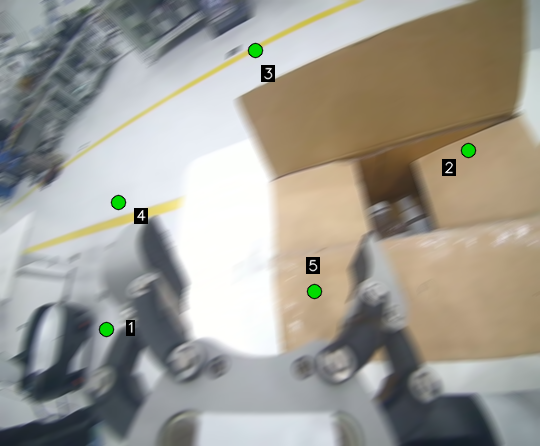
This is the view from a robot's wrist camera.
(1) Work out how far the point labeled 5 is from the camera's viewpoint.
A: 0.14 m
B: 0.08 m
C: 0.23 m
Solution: C
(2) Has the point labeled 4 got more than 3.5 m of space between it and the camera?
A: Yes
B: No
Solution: B
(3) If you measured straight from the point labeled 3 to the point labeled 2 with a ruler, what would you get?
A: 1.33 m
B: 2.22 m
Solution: B
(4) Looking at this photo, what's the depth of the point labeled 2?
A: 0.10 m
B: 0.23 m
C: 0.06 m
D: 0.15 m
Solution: B
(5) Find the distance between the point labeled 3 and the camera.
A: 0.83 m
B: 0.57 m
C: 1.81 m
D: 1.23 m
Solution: C
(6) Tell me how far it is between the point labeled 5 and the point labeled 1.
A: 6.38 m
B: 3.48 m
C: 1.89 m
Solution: C
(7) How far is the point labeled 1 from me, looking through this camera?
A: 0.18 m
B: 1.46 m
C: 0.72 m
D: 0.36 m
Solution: B
